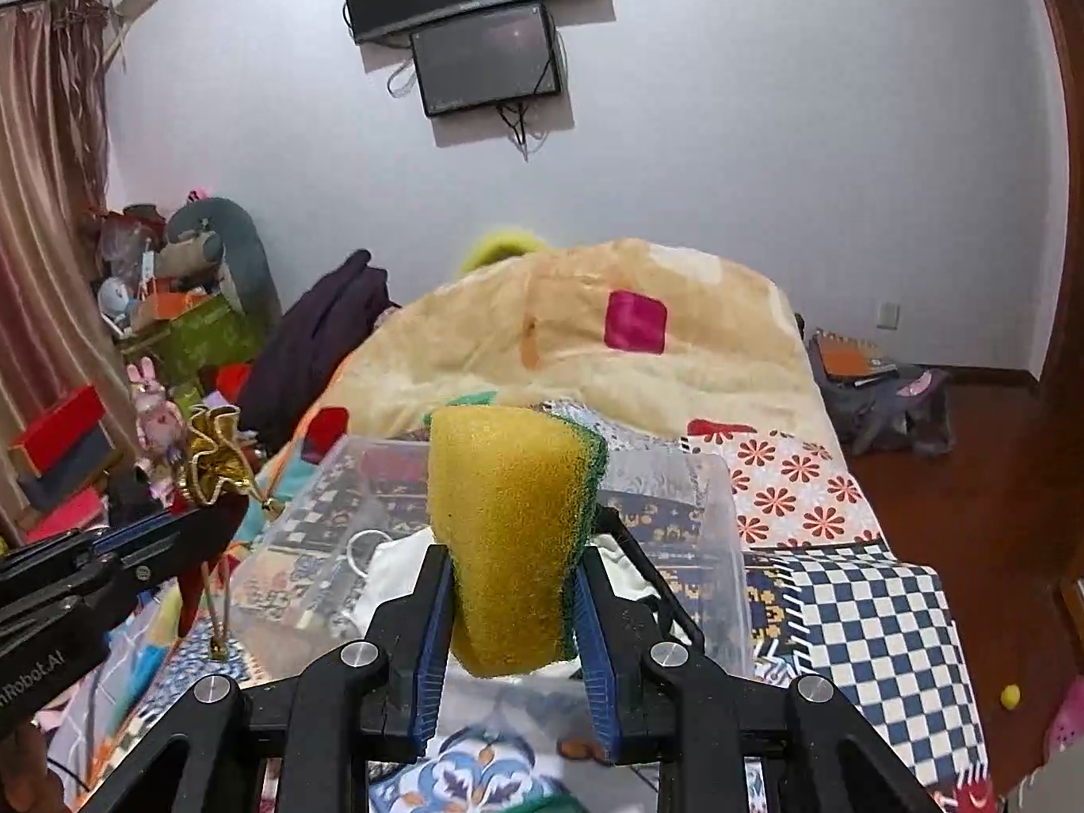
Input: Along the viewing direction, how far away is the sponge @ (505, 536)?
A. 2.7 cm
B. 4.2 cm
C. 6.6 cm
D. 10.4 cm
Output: D.
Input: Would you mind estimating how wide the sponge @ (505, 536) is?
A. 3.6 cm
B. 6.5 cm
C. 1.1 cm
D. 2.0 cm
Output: A.
